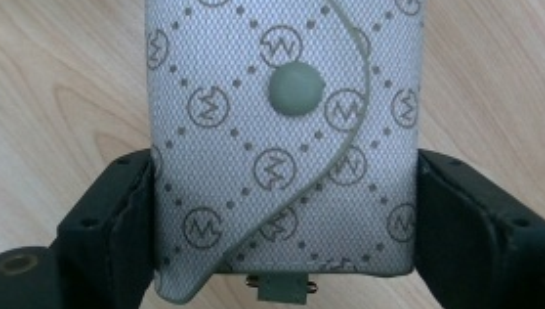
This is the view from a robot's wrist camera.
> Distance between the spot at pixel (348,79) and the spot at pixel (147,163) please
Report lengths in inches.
roughly 1.8 inches
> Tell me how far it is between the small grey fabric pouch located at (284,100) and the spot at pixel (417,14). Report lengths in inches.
Approximately 1.2 inches.
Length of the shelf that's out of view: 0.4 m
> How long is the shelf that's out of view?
The shelf that's out of view is 0.4 m long.
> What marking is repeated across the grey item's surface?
Circled letter-like emblems and dotted diagonal lines
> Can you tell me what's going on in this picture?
A pale grey patterned item that looks like a pouch or small bag, with a curved flap and a round green button, sits between two black gripper fingers above a light wood-grain surface.
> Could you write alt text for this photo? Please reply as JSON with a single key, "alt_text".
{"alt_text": "A grey patterned pouch-like item with a round green button, between two black gripper fingers over a light wood-grain surface."}
